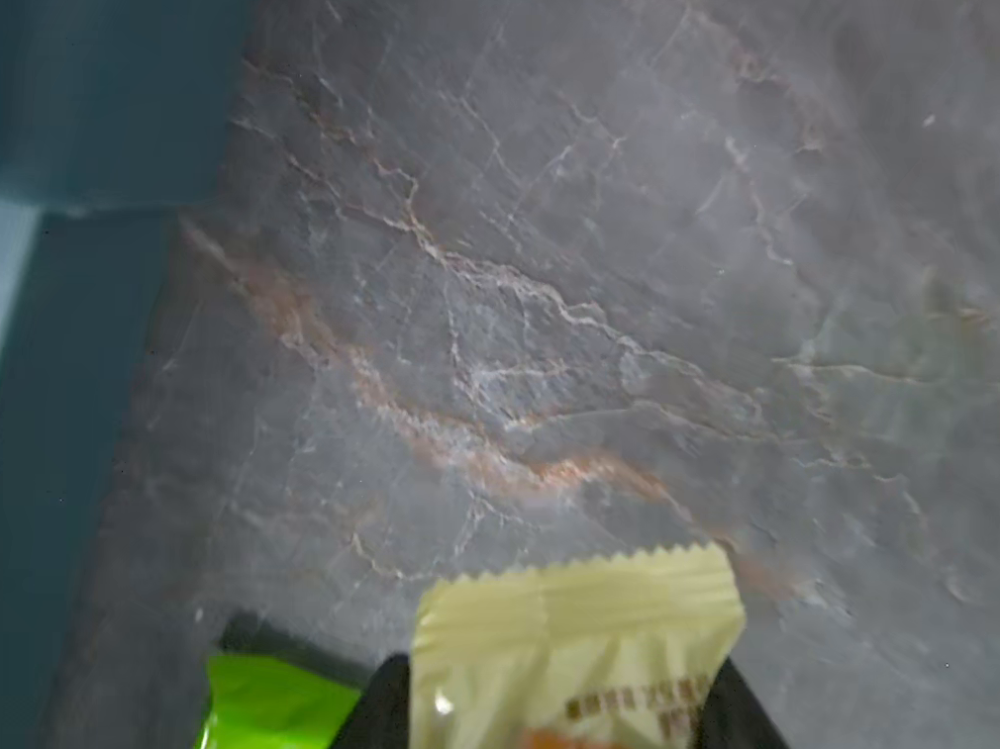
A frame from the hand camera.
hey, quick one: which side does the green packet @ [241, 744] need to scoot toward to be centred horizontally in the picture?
right
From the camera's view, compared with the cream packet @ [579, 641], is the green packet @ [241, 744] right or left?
left
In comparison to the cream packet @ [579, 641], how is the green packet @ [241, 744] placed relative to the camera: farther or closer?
farther
